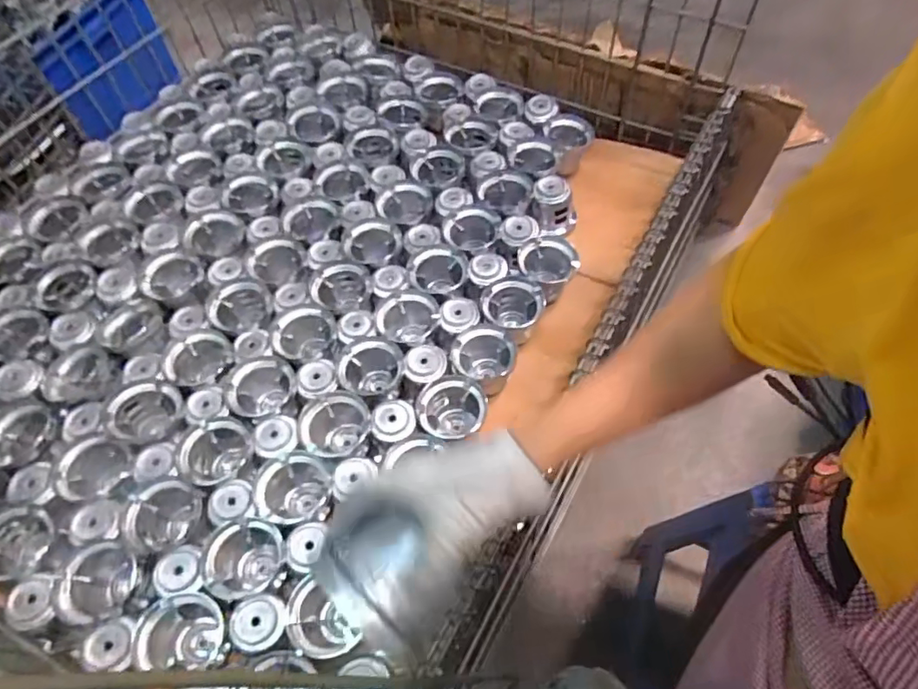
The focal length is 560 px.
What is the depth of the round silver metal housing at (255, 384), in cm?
79.5
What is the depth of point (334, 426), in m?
0.738
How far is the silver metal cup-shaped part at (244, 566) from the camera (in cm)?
69.1
